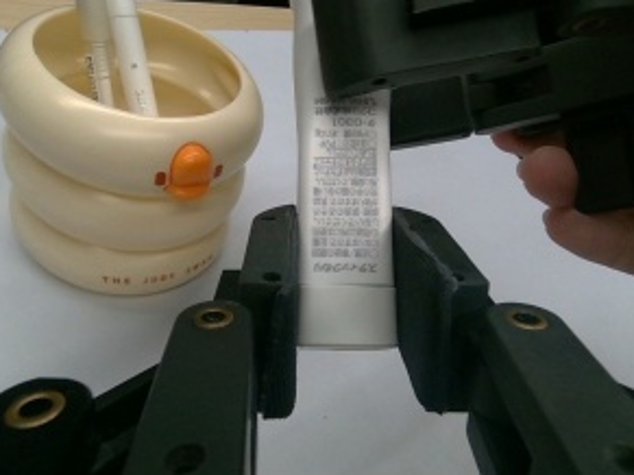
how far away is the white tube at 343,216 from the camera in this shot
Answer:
Close to 0.094 m.
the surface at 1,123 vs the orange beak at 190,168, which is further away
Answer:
The surface at 1,123 is the more distant one.
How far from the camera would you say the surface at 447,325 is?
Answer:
It's 0.076 m away.
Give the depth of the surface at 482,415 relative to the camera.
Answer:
0.075 m, roughly.
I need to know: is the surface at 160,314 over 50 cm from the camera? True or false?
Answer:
False.
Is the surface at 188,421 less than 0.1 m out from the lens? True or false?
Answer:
True.
